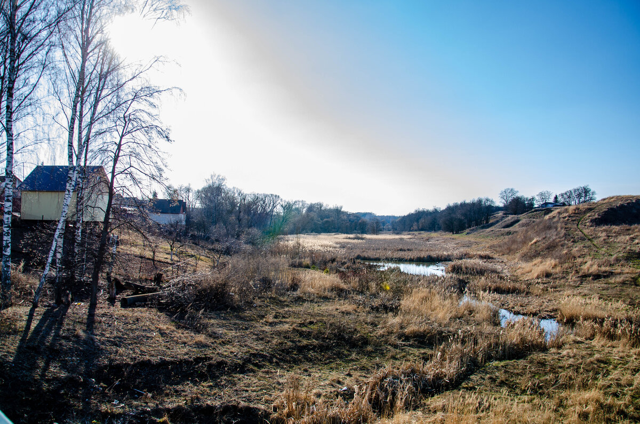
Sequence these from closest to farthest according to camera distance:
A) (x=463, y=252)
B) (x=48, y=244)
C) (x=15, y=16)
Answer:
(x=15, y=16), (x=48, y=244), (x=463, y=252)

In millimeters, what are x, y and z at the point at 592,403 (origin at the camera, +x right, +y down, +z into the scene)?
(4583, 3223, 4891)

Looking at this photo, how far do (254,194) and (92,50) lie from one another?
5570 cm

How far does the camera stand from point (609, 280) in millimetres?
15969

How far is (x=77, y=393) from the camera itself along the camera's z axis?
384 cm

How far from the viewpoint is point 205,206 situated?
5012 cm

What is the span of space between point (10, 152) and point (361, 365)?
9.82 meters

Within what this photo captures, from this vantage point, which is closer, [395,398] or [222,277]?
[395,398]

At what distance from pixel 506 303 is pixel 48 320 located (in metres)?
16.3

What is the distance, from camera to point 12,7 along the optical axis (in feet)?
23.0

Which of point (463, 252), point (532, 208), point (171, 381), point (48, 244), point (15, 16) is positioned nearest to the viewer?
point (171, 381)

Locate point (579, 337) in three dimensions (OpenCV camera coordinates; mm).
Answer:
(7766, 3767, 8695)

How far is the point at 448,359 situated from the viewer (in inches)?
252

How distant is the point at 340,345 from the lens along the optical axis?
23.4ft

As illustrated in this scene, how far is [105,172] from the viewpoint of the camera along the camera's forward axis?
723 centimetres

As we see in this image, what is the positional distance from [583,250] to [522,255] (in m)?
5.40

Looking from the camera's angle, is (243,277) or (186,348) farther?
(243,277)

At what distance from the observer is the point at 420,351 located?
715 cm

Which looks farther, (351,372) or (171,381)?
(351,372)

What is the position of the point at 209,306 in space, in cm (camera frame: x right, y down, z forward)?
(-317, 274, 838)

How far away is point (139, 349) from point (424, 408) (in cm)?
502

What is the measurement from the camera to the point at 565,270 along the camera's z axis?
1895 cm

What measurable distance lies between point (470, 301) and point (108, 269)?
15048 mm
